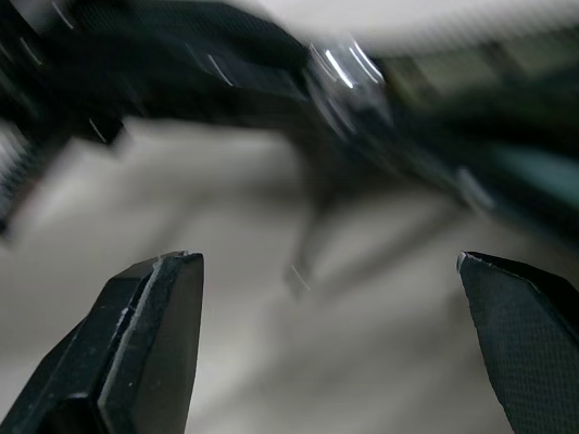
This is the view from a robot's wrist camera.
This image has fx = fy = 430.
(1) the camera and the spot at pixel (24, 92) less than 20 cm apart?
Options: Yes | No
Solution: Yes
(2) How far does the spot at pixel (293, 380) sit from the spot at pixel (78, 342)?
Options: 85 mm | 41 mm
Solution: 85 mm
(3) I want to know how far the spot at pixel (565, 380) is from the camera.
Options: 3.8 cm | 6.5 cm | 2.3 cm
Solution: 6.5 cm
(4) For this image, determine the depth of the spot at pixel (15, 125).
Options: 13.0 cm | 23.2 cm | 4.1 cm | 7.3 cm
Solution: 13.0 cm
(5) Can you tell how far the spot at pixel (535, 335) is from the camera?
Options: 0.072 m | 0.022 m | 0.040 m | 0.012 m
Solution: 0.072 m
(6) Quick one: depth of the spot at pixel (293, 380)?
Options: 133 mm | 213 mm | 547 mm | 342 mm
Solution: 133 mm
